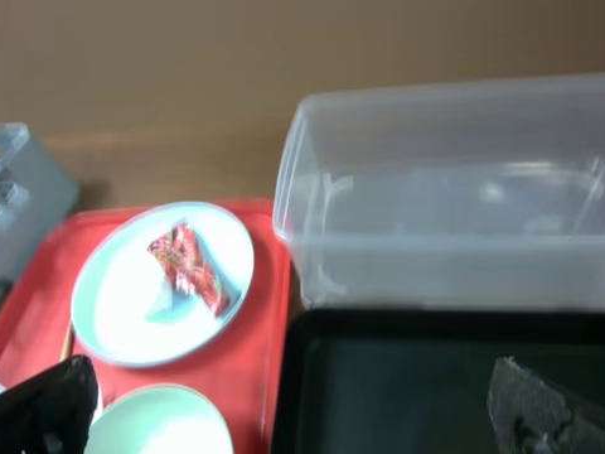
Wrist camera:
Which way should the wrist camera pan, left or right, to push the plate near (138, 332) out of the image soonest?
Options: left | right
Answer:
right
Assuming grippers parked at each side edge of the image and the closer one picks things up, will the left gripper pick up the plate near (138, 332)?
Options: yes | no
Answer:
yes
